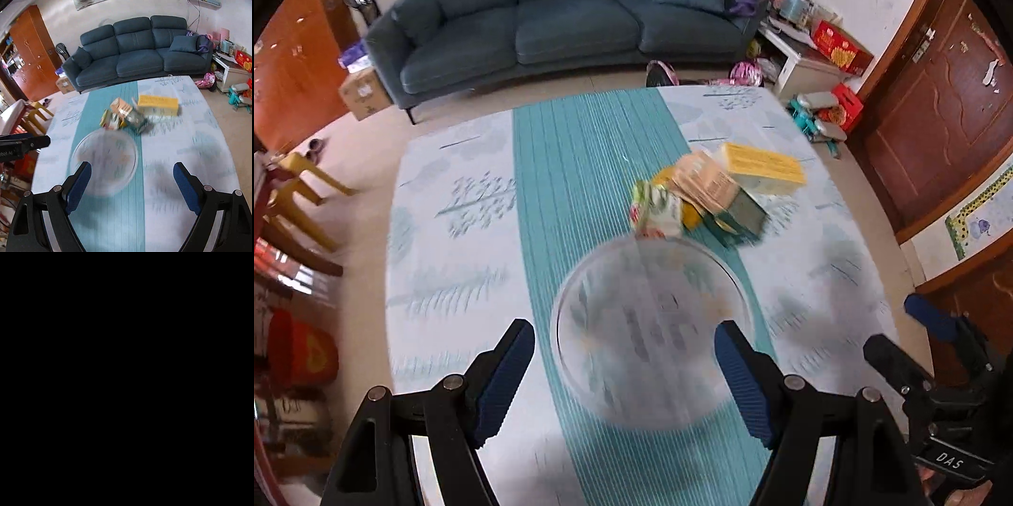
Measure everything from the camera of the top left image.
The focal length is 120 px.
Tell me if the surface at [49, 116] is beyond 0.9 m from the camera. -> yes
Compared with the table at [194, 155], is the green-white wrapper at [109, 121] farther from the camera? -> yes
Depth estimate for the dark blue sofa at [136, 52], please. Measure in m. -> 1.533 m
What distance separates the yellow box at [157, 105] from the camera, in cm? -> 33.3 cm
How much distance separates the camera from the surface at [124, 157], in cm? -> 31.5 cm
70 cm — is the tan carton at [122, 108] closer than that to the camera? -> yes
